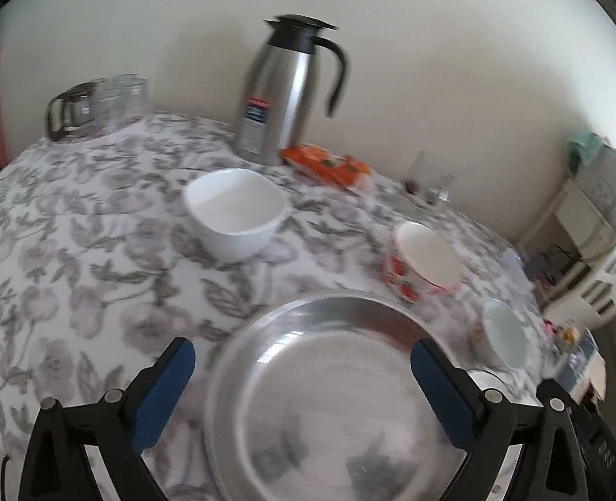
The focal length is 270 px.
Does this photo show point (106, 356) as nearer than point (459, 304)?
Yes

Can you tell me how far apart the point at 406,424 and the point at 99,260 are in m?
0.369

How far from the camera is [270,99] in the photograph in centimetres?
37.0

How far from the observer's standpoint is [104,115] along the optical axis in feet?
1.188

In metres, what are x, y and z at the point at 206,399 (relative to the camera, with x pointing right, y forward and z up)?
(-0.065, 0.140, -0.095)

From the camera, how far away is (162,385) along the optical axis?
7.2cm

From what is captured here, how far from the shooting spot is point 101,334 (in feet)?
0.613

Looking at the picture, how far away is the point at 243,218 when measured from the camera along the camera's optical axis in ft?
1.102

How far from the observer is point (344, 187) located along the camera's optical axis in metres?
0.464

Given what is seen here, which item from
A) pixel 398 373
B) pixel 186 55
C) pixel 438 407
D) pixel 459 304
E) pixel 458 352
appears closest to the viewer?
pixel 438 407

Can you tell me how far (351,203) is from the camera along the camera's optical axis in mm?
437

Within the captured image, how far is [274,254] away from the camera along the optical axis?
0.319 meters

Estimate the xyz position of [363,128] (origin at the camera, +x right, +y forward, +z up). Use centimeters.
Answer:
(12.3, 53.6, 27.1)

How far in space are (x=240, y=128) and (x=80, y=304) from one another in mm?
365

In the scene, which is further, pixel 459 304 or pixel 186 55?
pixel 186 55

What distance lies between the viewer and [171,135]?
44.6cm

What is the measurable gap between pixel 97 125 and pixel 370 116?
0.579m

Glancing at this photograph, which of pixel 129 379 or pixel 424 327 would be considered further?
pixel 424 327

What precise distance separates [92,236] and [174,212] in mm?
118

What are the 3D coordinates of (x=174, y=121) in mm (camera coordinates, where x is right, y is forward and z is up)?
(-297, 491, 294)

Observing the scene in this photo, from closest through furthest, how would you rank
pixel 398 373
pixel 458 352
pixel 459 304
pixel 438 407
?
pixel 438 407 → pixel 398 373 → pixel 458 352 → pixel 459 304

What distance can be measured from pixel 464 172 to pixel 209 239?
59.5 cm

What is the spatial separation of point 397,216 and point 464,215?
0.881 ft
